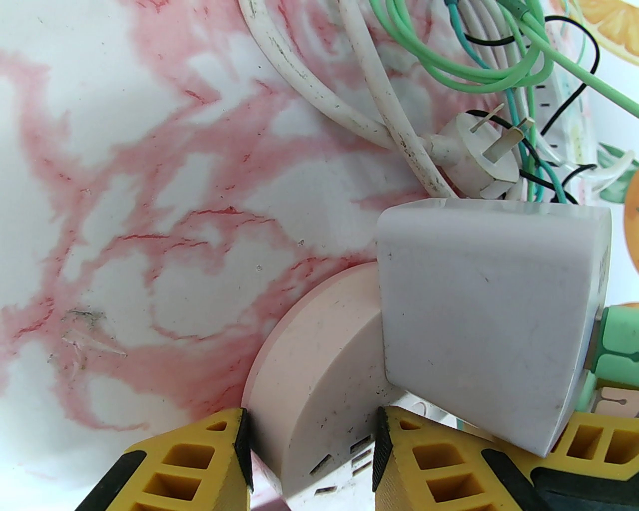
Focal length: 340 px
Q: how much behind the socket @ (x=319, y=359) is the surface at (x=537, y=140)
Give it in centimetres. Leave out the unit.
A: 5.6
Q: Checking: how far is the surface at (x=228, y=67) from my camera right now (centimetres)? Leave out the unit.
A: 7.9
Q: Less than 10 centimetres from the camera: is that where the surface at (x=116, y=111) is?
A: yep
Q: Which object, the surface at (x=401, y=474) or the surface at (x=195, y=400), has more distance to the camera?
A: surface at (x=195, y=400)
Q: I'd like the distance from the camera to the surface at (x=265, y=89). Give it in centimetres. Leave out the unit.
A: 8.6
